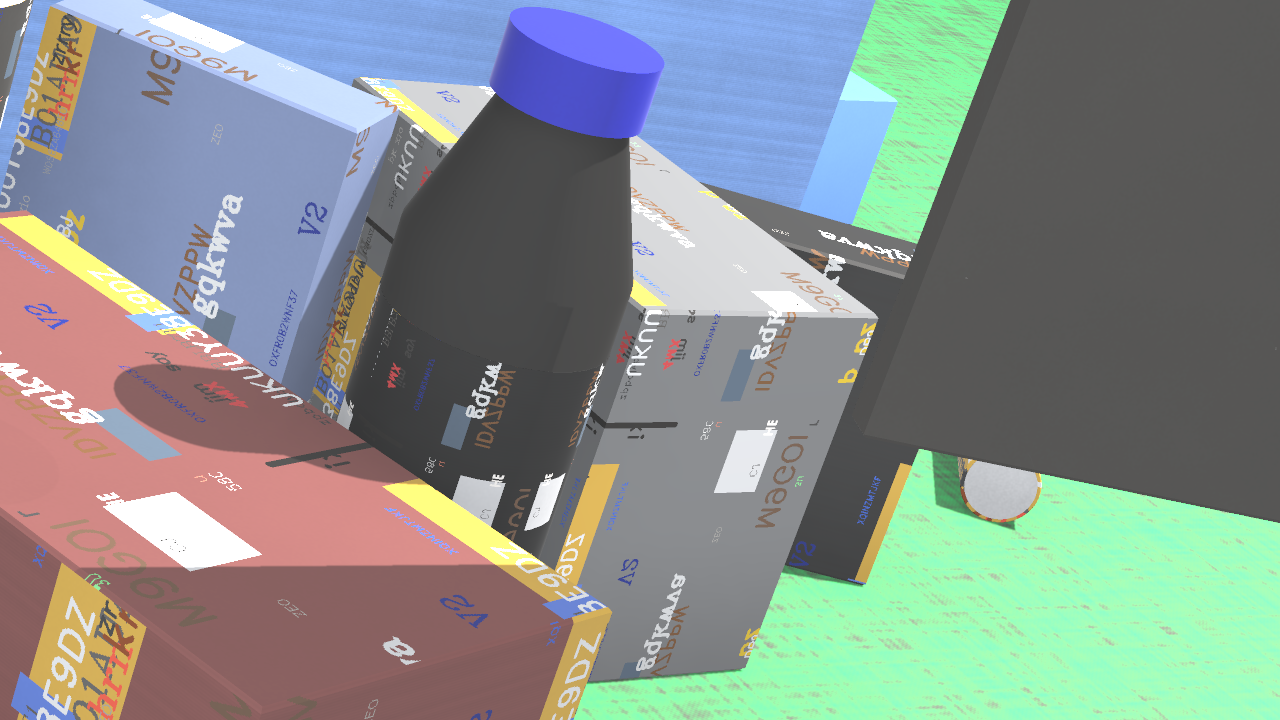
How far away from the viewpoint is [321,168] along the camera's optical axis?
64.6 centimetres

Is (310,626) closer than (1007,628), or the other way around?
(310,626)

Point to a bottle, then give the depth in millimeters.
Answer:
[511,278], 564 millimeters

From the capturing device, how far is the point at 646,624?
653 mm

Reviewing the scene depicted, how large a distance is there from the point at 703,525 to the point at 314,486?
0.117 metres

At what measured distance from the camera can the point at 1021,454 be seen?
1.918 ft

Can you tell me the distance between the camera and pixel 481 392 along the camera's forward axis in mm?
571

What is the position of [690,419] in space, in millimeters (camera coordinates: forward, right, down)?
(630, 10, 12)

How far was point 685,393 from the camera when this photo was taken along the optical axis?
62.5cm

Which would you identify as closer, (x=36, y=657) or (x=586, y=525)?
(x=36, y=657)

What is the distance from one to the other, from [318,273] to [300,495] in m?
0.114

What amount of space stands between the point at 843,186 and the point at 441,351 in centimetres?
42.5

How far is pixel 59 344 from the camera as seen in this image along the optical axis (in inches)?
22.70

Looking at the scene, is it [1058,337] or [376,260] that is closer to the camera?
[1058,337]

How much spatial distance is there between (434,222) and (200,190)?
0.102m

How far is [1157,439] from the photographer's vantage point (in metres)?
0.590

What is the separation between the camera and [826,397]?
651 millimetres

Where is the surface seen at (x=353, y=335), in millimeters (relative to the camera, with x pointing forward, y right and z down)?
(682, -63, -5)
